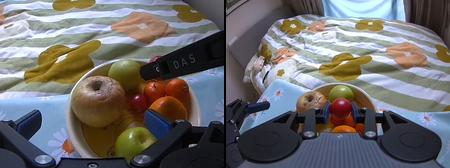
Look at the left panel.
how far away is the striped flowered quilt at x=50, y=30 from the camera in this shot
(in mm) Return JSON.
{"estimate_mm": 799}
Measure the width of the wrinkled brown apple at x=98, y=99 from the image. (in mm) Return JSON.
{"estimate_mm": 72}
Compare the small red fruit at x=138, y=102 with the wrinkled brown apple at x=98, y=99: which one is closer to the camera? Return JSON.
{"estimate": "wrinkled brown apple"}
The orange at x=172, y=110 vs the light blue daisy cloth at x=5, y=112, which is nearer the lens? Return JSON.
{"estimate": "orange"}
